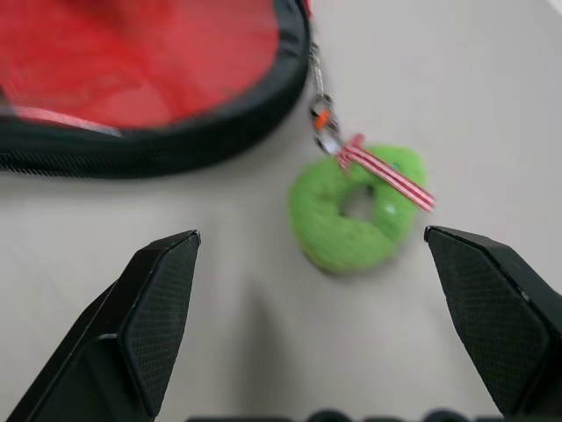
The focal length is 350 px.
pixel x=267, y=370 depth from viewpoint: 12.6 cm
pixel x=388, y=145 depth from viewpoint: 17.8 cm
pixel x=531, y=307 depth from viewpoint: 6.2 cm
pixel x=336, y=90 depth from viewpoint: 18.9 cm
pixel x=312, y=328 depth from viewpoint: 13.7 cm
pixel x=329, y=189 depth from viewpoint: 14.6 cm
